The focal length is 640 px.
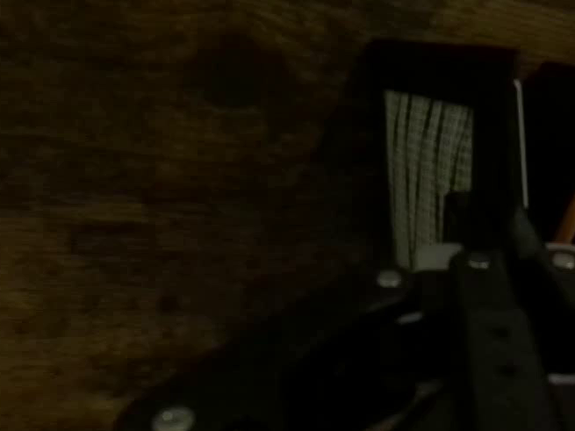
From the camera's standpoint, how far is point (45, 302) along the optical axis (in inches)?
9.27

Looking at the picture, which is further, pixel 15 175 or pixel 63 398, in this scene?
pixel 63 398

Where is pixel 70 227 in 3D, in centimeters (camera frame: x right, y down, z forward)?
(-7.2, 0.4, 22.9)

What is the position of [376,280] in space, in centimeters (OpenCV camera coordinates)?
(1.7, 1.2, 11.9)

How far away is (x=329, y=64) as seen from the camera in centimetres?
22.6

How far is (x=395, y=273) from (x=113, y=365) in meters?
0.155

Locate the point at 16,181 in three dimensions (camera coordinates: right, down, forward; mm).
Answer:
(-87, -12, 223)

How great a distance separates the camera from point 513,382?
8.3 centimetres

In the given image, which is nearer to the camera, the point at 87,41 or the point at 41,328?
the point at 87,41

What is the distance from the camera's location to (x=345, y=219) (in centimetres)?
24.4

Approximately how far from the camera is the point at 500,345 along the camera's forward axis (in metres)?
0.092

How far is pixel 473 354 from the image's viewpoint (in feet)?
0.296

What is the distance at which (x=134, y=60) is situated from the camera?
0.711 feet

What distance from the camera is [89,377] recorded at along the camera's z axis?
245mm

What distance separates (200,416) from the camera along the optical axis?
0.089 metres

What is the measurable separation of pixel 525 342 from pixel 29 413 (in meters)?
0.204

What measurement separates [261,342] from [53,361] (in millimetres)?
161

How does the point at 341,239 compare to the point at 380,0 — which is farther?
the point at 341,239

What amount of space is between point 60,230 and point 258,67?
0.284 feet

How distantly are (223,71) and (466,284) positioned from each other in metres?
0.134
